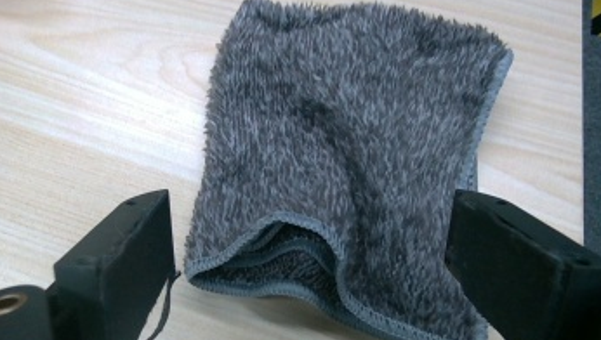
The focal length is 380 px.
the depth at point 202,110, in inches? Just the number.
7.6
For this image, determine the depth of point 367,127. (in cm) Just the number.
15.3
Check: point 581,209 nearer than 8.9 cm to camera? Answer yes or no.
no
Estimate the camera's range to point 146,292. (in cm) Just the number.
7.9
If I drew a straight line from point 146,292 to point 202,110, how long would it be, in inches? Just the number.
5.1
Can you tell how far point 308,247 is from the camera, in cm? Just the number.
14.2
